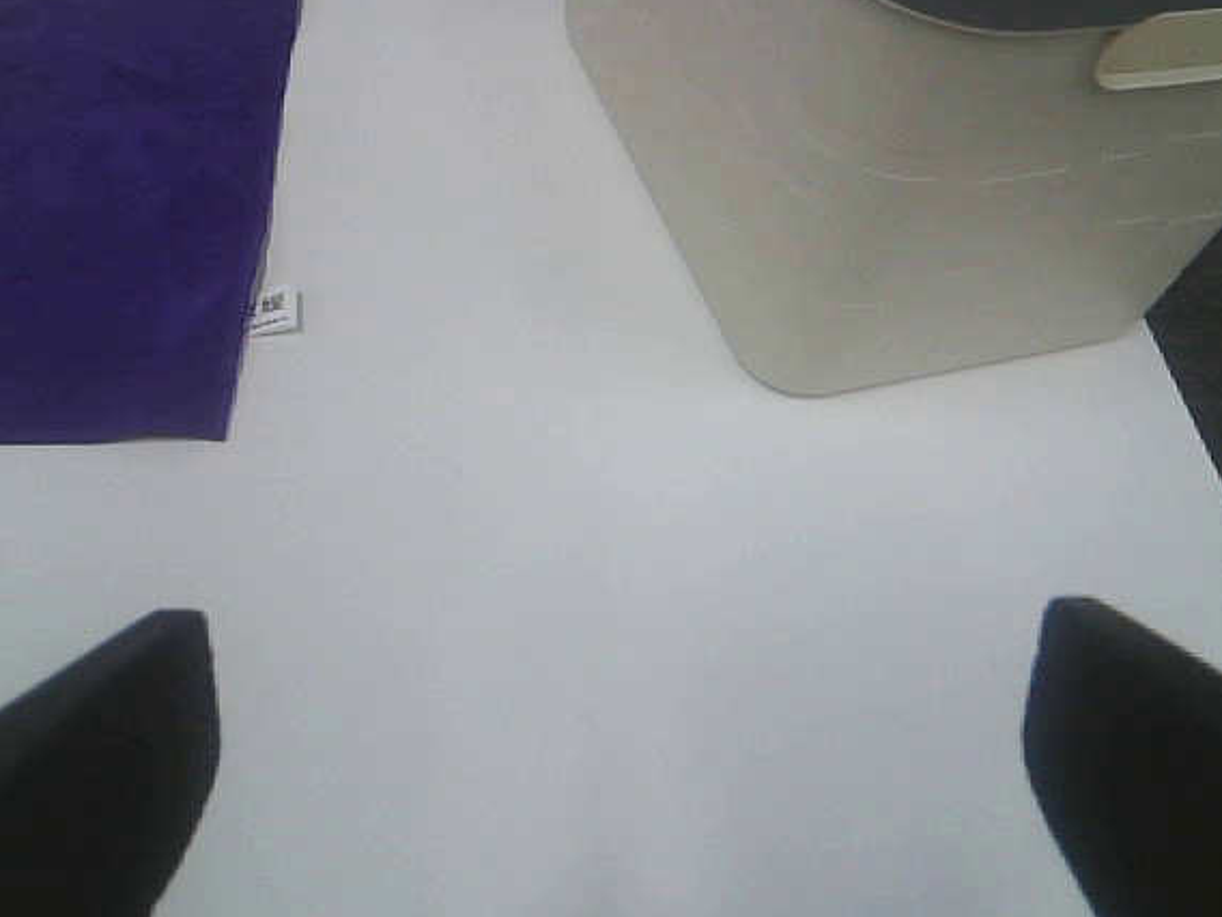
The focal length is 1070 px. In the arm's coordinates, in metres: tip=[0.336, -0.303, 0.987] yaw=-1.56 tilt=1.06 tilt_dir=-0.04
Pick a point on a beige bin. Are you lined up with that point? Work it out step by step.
Beige bin: at (917, 160)
Going straight down, the gripper lands: below the picture
Error right in the picture ≈ 0.109 m
Error up in the picture ≈ 0.227 m
Picture right, in the arm's axes = (cos(yaw), sin(yaw)) = (cos(-1.56), sin(-1.56)) = (0.011, -1.000)
Picture up, in the arm's axes = (-sin(yaw), cos(yaw)) = (1.000, 0.011)
Move = error right × picture right + error up × picture up = 0.109 × (0.011, -1.000) + 0.227 × (1.000, 0.011) = (0.228, -0.107) m
Target = tip + move = (0.336, -0.303) + (0.228, -0.107) = (0.564, -0.410) m
Distance to move = √(0.228² + (-0.107)²) = 0.252 m
Lined up (within 0.02 m)? 0.252 ≥ 0.02, so no
